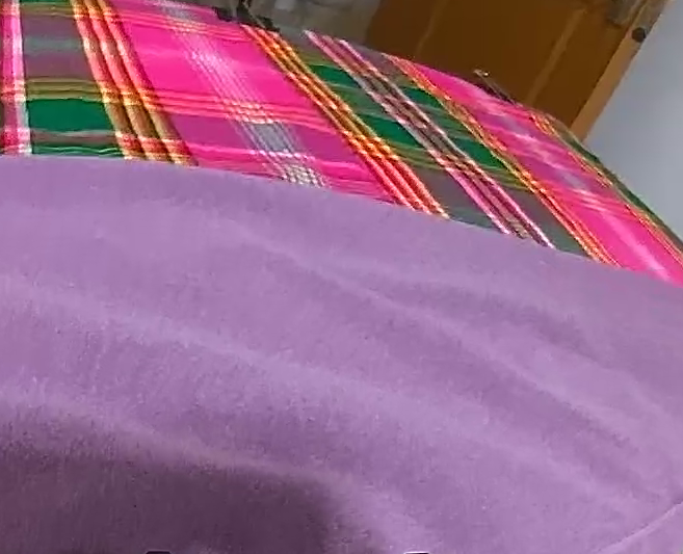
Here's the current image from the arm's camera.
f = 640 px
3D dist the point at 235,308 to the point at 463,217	17.5 cm
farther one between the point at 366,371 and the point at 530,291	the point at 530,291
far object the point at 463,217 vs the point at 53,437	the point at 463,217
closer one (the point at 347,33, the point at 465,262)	the point at 465,262
